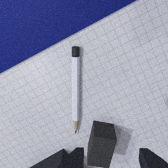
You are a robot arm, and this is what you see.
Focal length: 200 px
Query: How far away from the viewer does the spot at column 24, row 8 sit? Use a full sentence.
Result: Seen from the camera, the spot at column 24, row 8 lies at a depth of 34.1 inches.
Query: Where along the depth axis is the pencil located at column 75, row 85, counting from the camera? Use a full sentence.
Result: Looking through the camera, the pencil located at column 75, row 85 is about 9.9 inches away.
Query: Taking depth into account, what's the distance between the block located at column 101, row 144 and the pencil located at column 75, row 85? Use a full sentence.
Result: The estimated distance from the pencil located at column 75, row 85 to the block located at column 101, row 144 is 3.1 inches.
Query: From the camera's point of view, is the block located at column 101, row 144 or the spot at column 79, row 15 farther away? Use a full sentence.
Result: Of the spot at column 79, row 15 and the block located at column 101, row 144, the one sitting further away is the spot at column 79, row 15.
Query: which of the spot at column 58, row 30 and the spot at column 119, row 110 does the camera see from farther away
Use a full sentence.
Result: Checking the spot at column 58, row 30 against the spot at column 119, row 110, the farther from the camera turns out to be the spot at column 58, row 30.
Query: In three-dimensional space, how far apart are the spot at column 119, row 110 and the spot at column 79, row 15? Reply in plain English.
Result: Straight-line distance, the spot at column 119, row 110 to the spot at column 79, row 15: 27.0 inches.
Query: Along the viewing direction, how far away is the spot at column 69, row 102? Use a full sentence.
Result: The z-distance from the camera to the spot at column 69, row 102 is 10.6 inches.
